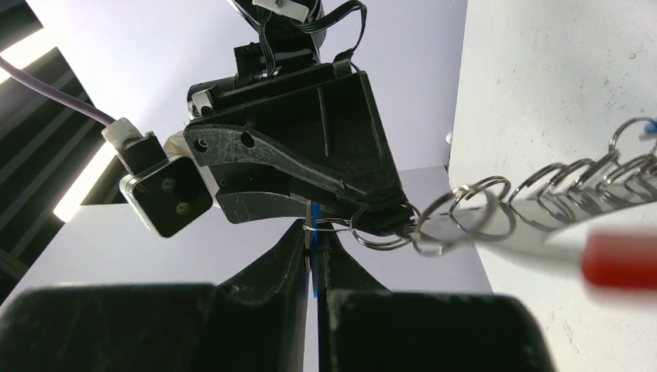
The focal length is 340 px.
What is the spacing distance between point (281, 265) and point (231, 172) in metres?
0.117

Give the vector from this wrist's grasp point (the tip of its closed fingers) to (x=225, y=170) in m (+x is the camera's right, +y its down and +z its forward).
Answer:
(-0.054, -0.028, 0.047)

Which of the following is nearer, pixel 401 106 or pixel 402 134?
pixel 401 106

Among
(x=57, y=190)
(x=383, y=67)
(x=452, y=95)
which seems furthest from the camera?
(x=57, y=190)

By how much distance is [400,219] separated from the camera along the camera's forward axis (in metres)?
0.121

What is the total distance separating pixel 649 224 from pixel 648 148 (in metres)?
0.064

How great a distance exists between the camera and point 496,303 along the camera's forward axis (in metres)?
0.032

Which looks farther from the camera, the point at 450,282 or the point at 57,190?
the point at 57,190

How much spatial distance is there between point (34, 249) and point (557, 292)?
3179mm

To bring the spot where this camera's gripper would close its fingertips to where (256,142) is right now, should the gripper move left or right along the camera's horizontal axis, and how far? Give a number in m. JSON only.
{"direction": "left", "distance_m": 0.028}

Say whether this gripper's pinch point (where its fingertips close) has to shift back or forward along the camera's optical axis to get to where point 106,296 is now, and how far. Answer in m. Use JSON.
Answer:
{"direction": "back", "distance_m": 0.117}

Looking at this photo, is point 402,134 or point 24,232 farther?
point 24,232

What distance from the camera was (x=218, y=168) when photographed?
0.196 meters

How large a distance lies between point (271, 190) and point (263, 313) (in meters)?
0.137

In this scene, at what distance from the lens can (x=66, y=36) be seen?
2.407 feet

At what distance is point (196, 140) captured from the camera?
7.02 inches

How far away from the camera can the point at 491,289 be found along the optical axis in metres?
0.718

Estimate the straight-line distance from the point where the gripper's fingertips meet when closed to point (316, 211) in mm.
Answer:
7

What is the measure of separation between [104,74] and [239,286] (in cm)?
93.3

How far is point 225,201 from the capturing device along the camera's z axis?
0.198 metres

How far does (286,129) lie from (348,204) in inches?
2.30

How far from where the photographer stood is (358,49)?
0.746 metres

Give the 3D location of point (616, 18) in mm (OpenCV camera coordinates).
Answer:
(250, -148, 286)

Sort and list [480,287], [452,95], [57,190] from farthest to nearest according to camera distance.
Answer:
1. [57,190]
2. [452,95]
3. [480,287]

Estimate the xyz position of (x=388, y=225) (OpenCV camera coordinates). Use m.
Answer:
(0.023, 0.013, 0.123)

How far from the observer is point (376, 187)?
11.8 centimetres

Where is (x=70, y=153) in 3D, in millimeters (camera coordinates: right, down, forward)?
(-2268, -329, 2931)
